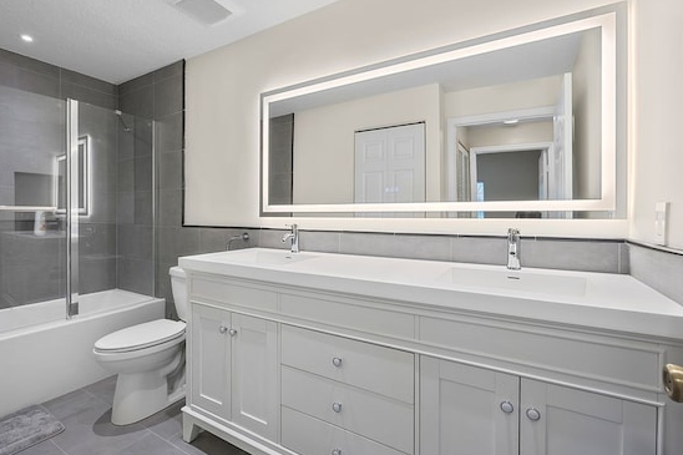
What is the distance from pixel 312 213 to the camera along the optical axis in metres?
2.05

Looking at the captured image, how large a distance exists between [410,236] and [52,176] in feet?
8.36

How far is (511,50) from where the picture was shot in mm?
1475

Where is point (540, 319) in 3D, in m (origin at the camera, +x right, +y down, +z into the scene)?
(0.54, 0.25, 0.93)

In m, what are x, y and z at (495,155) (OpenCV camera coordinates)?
(0.69, -0.33, 1.53)

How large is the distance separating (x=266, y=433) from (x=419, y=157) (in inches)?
56.8

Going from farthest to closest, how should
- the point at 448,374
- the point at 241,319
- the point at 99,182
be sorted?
1. the point at 99,182
2. the point at 241,319
3. the point at 448,374

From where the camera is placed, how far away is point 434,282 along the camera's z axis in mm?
1134

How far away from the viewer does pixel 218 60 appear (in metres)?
2.40

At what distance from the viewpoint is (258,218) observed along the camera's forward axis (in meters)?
2.25

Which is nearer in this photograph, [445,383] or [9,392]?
[445,383]

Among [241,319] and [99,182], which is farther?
[99,182]

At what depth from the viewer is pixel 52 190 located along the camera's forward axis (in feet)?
7.73

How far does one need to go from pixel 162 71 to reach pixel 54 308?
1.96 metres

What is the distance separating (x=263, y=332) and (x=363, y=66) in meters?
1.46

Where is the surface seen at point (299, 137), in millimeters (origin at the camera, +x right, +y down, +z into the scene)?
(-261, -559, 2067)

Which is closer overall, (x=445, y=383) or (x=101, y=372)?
(x=445, y=383)

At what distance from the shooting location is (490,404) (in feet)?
3.32

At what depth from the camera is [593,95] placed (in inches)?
52.7

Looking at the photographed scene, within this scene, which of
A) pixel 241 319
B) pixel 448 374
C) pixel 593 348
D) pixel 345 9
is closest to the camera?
pixel 593 348

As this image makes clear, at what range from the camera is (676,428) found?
2.67 feet

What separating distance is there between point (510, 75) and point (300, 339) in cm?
145

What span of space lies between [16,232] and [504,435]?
121 inches
